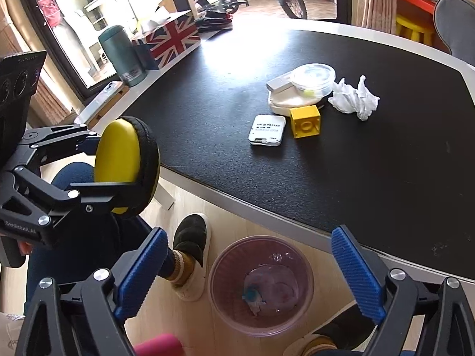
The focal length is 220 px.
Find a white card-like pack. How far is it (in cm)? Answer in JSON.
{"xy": [267, 129], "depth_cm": 26.2}
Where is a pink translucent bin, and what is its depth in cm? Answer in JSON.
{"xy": [261, 291], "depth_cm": 54.1}
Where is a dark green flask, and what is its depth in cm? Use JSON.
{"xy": [122, 56], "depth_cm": 39.3}
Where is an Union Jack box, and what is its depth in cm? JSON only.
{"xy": [170, 40], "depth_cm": 45.3}
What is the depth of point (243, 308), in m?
0.516
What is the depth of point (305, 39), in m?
0.413
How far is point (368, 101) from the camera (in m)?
0.233
